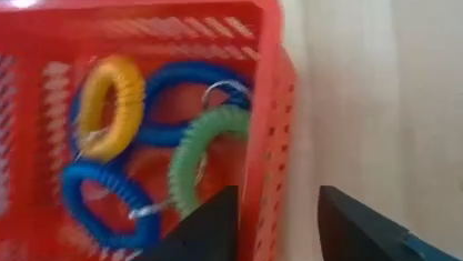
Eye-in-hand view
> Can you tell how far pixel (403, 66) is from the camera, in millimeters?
119
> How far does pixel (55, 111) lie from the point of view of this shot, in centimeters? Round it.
19
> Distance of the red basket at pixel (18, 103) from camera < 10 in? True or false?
True.
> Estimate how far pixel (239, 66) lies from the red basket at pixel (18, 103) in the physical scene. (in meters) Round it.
0.11
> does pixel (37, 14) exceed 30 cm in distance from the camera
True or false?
False.
